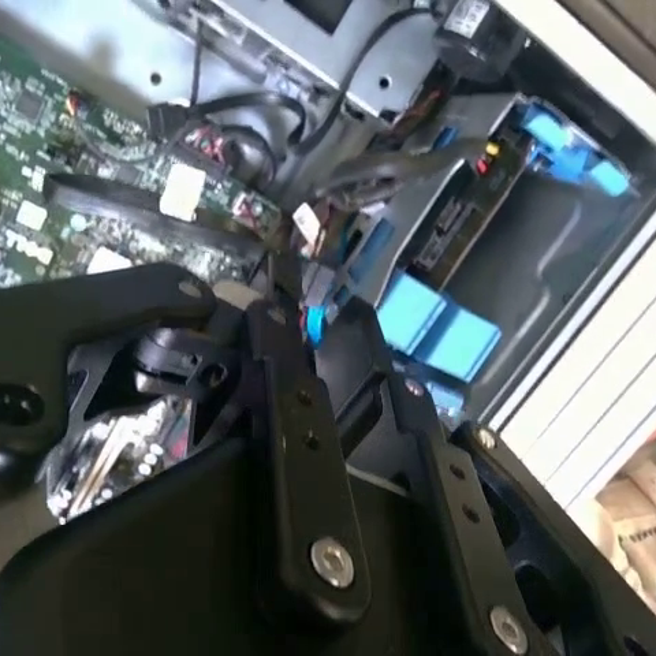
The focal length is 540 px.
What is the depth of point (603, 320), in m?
0.410
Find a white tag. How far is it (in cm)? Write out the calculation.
Pixel: (185, 181)
Edges: (165, 186), (200, 197)
Size in the image = √((200 - 165)² + (197 - 186)²) = 37 px
Actual size ≈ 1.4 cm
Depth = focal length × actual size / size in the image = 540 × 1.4 / 37 = 20.4 cm
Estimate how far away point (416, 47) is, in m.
0.225
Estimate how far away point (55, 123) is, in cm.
28.5
